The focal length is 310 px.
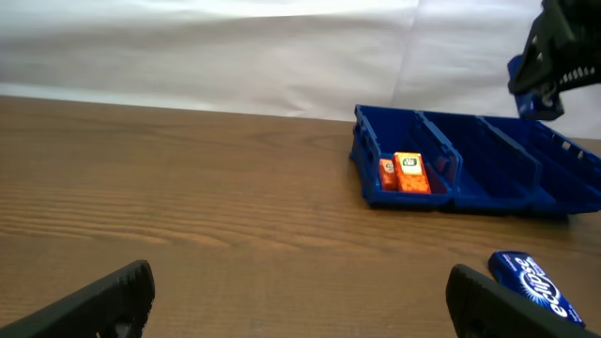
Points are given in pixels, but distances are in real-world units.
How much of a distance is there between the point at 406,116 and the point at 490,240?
8.47 inches

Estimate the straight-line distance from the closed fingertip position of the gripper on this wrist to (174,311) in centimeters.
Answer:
20.0

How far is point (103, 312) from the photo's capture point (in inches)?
3.09

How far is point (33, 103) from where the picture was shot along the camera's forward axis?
556 millimetres

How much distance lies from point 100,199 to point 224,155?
0.570ft

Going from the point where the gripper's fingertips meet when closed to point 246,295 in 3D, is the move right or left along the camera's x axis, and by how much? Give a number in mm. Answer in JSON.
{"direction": "left", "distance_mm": 42}

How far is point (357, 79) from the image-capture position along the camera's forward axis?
0.566 m

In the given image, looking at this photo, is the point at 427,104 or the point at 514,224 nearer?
the point at 514,224

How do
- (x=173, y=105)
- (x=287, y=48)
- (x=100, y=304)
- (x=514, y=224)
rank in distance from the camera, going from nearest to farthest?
(x=100, y=304)
(x=514, y=224)
(x=287, y=48)
(x=173, y=105)

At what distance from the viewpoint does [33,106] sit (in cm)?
54.5

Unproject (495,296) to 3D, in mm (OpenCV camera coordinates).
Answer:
(48, 30, 71)

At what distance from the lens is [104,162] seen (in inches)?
16.55

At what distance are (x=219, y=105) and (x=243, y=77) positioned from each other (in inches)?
2.98

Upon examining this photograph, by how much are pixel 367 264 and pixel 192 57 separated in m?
0.458

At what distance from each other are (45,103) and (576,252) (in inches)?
33.36

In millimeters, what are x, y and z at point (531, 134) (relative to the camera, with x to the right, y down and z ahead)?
(382, -56, 485)

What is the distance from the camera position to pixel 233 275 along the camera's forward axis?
0.285m

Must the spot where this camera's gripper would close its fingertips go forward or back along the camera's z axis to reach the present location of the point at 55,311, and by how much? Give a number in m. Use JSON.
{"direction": "back", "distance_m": 0.029}

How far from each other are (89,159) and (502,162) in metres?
0.574

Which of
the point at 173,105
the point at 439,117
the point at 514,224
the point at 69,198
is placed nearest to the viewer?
the point at 69,198

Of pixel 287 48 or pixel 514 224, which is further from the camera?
pixel 287 48

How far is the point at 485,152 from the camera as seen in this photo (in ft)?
1.481

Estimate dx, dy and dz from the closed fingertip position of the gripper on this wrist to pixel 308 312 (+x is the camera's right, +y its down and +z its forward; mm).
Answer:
(12, 87, 164)

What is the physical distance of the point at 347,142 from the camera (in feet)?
1.765

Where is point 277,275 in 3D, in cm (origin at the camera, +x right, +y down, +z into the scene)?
(-1.5, 10.1, 29.0)

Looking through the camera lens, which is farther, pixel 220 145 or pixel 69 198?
pixel 220 145

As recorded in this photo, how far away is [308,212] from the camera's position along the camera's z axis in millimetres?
371
